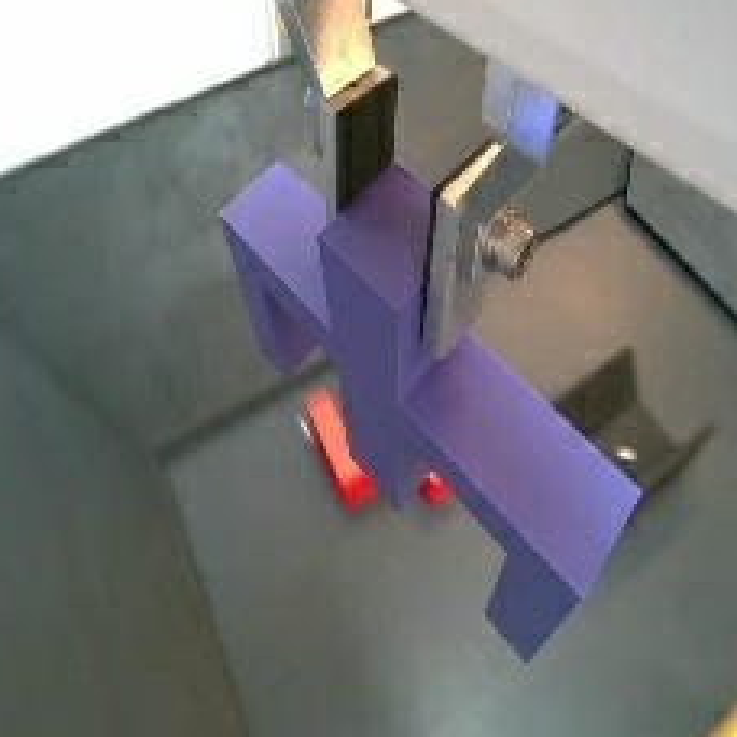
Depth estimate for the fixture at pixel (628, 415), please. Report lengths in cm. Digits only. 45.7
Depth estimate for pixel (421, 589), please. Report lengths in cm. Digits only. 39.0
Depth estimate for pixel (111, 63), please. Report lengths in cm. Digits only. 55.6
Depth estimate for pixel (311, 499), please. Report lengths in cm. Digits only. 42.5
